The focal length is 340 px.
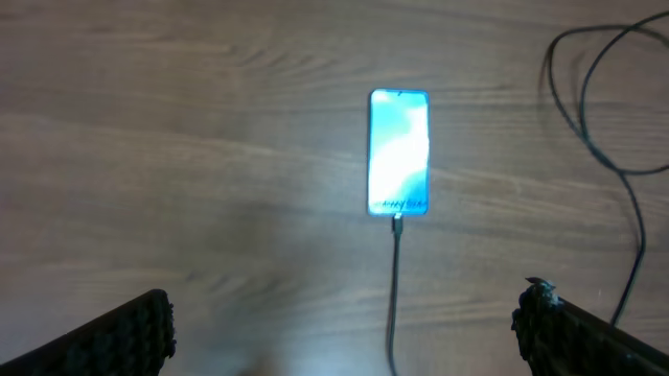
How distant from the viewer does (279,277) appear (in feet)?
1.359

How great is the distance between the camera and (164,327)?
90mm

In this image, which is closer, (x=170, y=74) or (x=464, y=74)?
(x=170, y=74)

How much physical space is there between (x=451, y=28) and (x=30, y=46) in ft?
1.725

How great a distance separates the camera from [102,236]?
0.399 metres

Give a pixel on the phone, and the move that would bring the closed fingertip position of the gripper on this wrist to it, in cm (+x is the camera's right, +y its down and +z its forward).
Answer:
(398, 153), offset (8.1, -7.8, 33.2)

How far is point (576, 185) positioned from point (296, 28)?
427mm

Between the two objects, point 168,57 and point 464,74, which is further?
point 464,74

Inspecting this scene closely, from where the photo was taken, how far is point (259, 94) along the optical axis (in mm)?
425

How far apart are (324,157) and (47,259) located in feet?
1.138

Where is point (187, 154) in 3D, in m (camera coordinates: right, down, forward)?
(-0.180, -0.042, 0.413)

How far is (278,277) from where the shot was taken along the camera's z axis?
41.4cm

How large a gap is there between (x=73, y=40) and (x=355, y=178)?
0.384 metres

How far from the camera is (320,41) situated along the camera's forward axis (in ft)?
1.430

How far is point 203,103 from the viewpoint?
1.372 feet

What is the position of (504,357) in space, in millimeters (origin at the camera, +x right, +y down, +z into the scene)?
(217, 218, 432)

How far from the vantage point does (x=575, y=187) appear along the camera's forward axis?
0.454m
